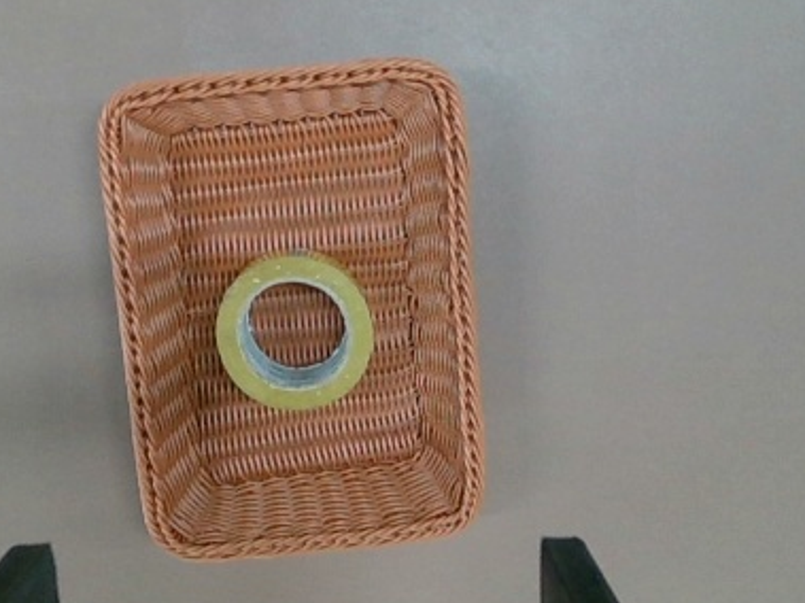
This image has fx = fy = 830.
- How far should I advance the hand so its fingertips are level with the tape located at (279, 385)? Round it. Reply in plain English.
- Estimated 16 in.
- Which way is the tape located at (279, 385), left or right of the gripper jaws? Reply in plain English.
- Left.
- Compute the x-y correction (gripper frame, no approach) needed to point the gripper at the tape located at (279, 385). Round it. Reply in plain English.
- You'd move 1 in to the left and 3 in down.
